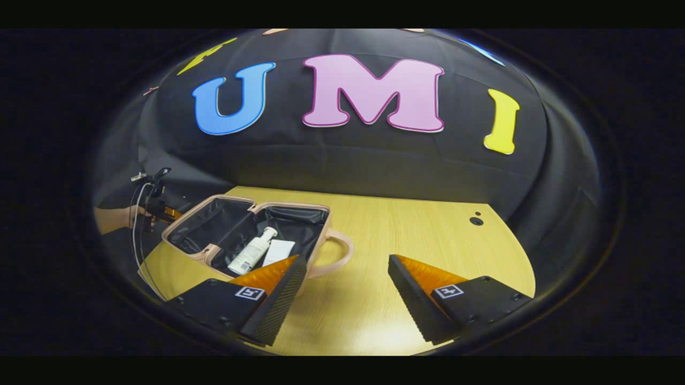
Determine whether the spot at pixel (312,207) is positioned at a distance of less than 20 cm from the camera. no
What's the depth of the spot at pixel (377,236) in this frame? No need to be exact. Use a full sentence. Along the camera's viewing axis, the spot at pixel (377,236) is 41 cm out.
Work out how far the spot at pixel (214,163) is from the camera's viewpoint. No need to be exact. Use a full sentence. The estimated depth of the spot at pixel (214,163) from the camera is 45 cm.
Please determine how far apart the spot at pixel (312,207) and the spot at pixel (325,101) are. No need to be exact. Use a full sentence. The spot at pixel (312,207) and the spot at pixel (325,101) sit about 32 cm from each other.
distance from camera to the spot at pixel (210,188)? No need to be exact. Use a full sentence. From where the picture was taken, the spot at pixel (210,188) is about 51 cm away.
How far into the scene is the spot at pixel (332,99), counting from the camera? No need to be exact. Use a full sentence. The depth of the spot at pixel (332,99) is 32 cm.
Which is the more distant of the spot at pixel (325,101) and the spot at pixel (443,196)? Use a full sentence. When the spot at pixel (325,101) and the spot at pixel (443,196) are compared by camera distance, the farther is the spot at pixel (443,196).
